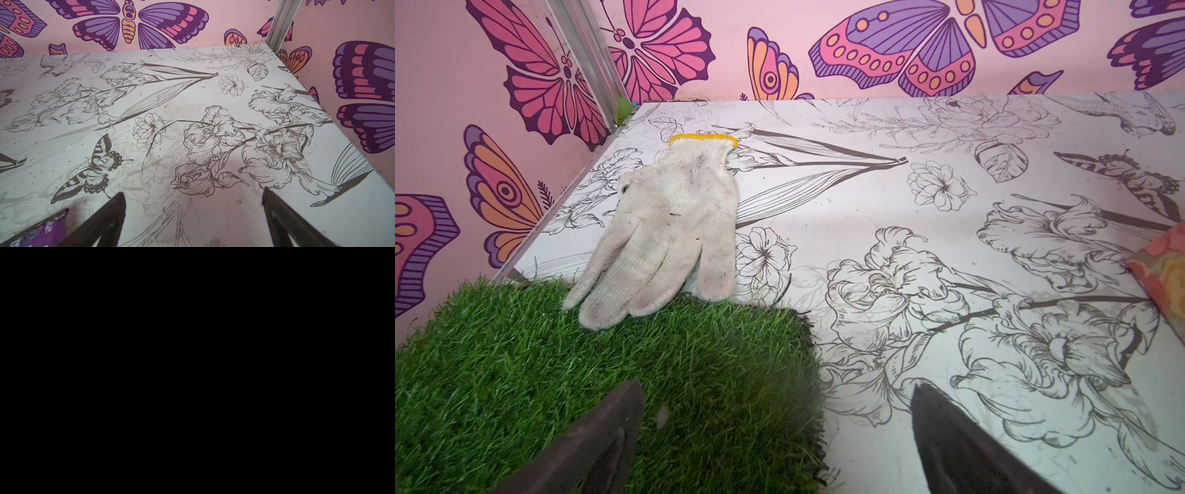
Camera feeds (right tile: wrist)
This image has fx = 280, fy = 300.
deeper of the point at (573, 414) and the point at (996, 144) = point at (996, 144)
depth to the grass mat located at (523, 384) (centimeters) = 15.3
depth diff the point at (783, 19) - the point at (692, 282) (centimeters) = 14.8
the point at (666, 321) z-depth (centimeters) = 17.3
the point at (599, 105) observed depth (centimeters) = 39.9
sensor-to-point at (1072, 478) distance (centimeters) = 12.6
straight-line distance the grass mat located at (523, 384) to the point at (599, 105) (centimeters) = 37.5
